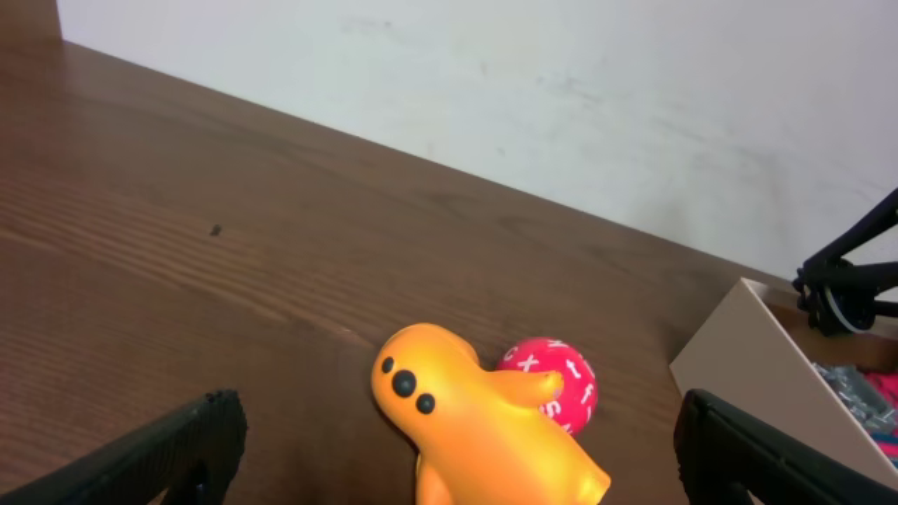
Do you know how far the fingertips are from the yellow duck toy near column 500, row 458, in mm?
139 mm
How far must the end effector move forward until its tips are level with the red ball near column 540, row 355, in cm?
15.0 cm
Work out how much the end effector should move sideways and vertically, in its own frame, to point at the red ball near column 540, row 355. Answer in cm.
5.4 cm right and 10.4 cm down
